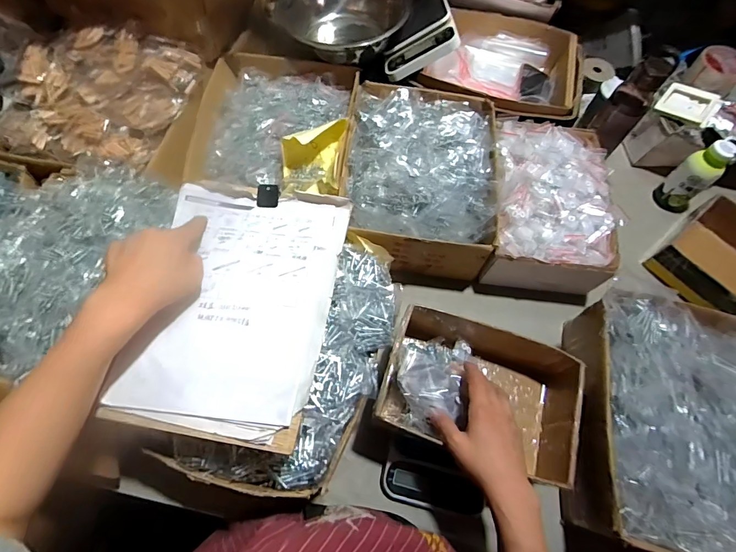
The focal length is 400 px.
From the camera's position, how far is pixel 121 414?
41.8 cm

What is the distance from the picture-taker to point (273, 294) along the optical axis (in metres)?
0.486

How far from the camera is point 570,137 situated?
0.690 metres

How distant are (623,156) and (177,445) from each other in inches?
36.95

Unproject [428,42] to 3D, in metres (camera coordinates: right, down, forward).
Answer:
(0.110, -0.423, 0.730)

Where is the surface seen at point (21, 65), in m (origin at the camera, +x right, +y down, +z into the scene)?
(-0.565, -0.344, 0.659)

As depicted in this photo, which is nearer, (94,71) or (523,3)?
(94,71)

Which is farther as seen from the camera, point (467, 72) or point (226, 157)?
point (467, 72)

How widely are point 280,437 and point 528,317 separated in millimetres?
469

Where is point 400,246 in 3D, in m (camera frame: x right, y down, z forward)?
(0.050, -0.045, 0.624)

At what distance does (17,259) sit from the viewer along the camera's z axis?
1.724 ft

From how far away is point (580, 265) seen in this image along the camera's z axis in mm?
617

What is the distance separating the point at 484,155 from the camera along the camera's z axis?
67.9cm

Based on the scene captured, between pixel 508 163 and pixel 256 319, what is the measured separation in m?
0.483

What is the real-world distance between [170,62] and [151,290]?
454 millimetres

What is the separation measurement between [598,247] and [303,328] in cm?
48.4

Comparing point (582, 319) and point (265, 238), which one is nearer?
point (265, 238)

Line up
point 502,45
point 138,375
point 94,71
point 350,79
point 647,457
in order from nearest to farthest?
point 138,375 → point 647,457 → point 94,71 → point 350,79 → point 502,45

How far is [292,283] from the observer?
0.494 metres

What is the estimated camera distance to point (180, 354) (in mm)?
449

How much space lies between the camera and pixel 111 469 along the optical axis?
51.4cm

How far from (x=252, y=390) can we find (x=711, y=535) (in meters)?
0.549

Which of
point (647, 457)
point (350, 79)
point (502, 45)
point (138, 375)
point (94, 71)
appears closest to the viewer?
point (138, 375)
